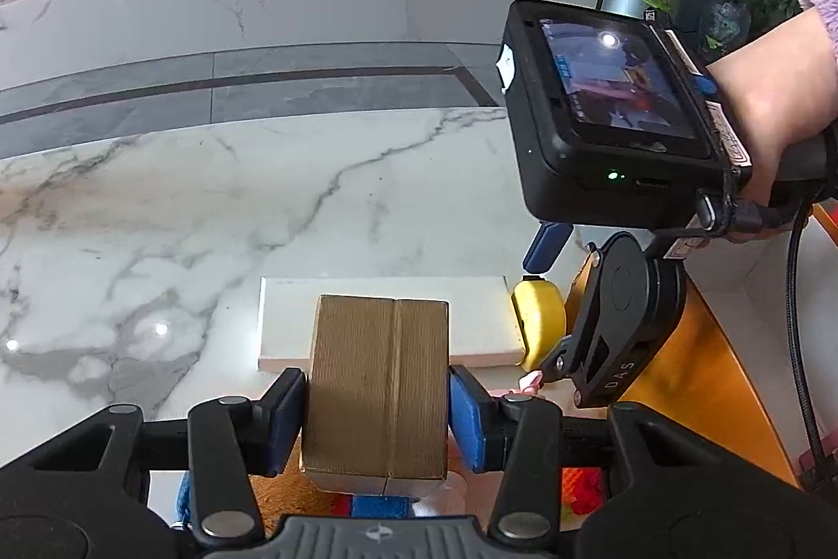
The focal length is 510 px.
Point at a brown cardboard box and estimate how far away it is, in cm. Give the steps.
Position in the image: (374, 435)
Edges: (308, 392), (447, 400)
Size in pixels = sqrt((447 - 308)^2 + (400 - 392)^2) = 139 px
Physical size ≈ 3.8 cm
Depth = focal length * physical size / size in pixels = 510 * 3.8 / 139 = 13.9 cm
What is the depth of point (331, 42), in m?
1.56
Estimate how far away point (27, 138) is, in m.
1.11
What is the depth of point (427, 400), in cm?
13.2
